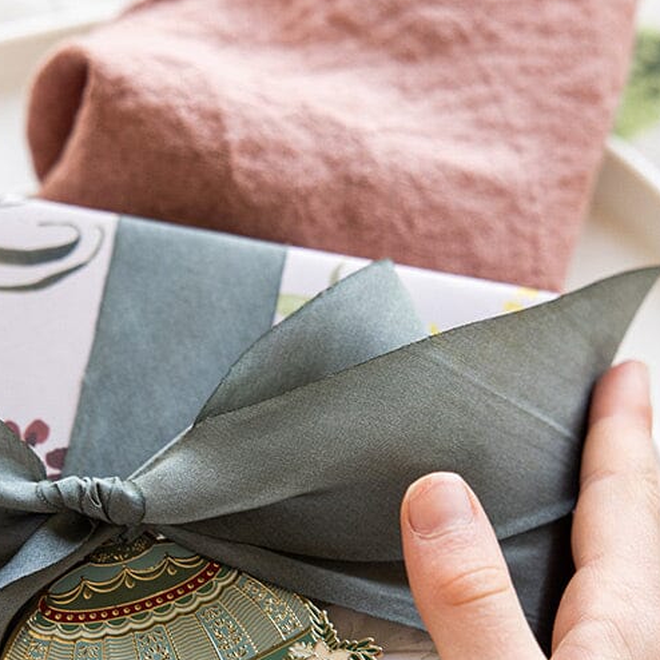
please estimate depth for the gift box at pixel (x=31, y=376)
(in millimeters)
I'd estimate 423 millimeters.

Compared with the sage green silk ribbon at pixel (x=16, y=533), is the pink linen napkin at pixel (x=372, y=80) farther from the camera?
yes

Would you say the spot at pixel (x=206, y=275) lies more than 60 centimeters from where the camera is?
no

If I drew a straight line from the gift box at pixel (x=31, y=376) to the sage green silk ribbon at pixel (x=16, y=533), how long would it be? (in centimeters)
Roughly 3.6 centimeters in a straight line.

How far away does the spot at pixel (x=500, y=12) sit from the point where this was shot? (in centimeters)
About 47.6 centimeters.

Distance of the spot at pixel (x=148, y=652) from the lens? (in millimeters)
It's 396 millimeters away.

